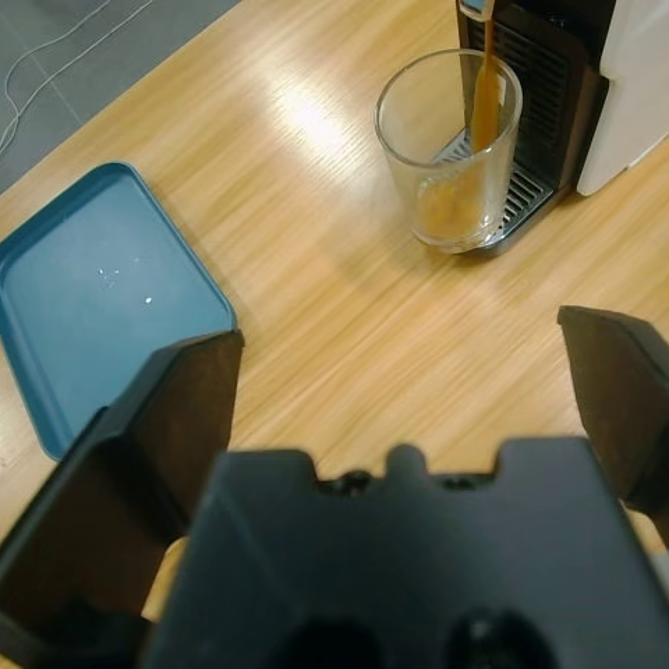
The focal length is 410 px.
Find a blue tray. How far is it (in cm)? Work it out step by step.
Pixel: (96, 285)
Edges: (10, 363), (180, 234)
Size in pixels = sqrt((180 - 10)**2 + (363 - 234)**2) = 213 px
Real size ~ 16.9 cm
Depth = focal length * real size / size in pixels = 410 * 16.9 / 213 = 32.5 cm
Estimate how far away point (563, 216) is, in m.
0.289
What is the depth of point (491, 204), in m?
0.233
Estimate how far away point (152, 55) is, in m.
1.611
